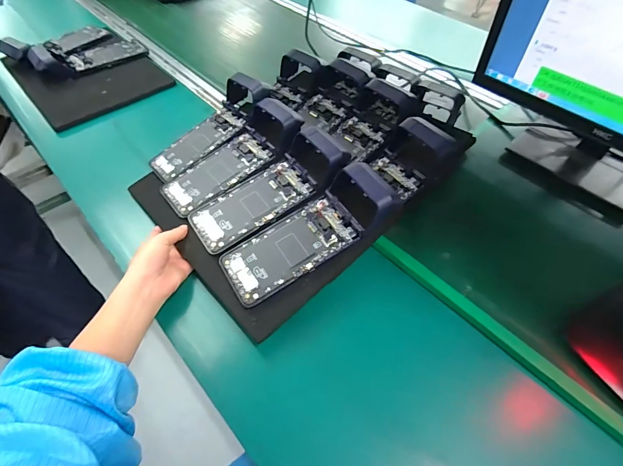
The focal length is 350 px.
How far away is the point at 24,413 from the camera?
29.0 cm

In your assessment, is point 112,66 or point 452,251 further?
point 112,66

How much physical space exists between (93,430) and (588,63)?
0.73m

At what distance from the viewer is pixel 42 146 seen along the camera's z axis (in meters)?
0.64

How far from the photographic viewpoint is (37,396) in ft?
0.98

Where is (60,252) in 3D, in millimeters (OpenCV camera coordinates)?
(-622, 49, 857)

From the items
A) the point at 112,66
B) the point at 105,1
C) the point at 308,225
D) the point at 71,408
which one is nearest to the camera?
the point at 71,408

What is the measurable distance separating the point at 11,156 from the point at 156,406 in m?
1.12

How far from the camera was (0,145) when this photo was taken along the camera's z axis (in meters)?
1.27

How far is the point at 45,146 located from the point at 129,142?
14.0 centimetres

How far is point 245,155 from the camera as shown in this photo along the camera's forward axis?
511 mm

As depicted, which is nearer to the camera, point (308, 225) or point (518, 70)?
point (308, 225)

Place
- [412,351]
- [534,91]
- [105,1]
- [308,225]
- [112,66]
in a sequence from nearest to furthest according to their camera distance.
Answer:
[308,225] → [412,351] → [534,91] → [112,66] → [105,1]

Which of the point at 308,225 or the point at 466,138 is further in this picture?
the point at 466,138

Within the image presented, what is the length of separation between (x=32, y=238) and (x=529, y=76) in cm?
105.9

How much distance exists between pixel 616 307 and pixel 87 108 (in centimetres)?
89.9

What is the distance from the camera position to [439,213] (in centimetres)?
49.9

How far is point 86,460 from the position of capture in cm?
26.1

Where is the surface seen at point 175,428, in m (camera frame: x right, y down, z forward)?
(-0.335, 0.484, 0.851)

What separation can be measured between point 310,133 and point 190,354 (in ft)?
1.05

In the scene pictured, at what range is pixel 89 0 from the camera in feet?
3.42

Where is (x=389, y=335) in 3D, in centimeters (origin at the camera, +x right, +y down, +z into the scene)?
(11.0, 14.4, 48.6)

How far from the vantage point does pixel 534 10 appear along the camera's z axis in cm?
48.9
